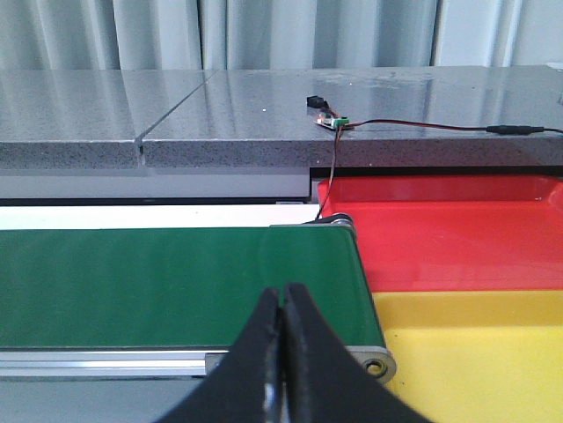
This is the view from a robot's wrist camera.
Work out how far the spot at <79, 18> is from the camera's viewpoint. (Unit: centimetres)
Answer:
Somewhere near 113.3 cm.
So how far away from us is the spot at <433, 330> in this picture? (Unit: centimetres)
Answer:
Roughly 37.0 cm from the viewpoint.
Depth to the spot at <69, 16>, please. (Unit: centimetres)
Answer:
I'd estimate 113.3 cm.
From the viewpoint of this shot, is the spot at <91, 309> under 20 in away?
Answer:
yes
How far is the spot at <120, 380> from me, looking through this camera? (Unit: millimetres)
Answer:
About 276 mm from the camera.
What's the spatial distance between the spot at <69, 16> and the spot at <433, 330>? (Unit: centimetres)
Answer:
About 117.6 cm apart.
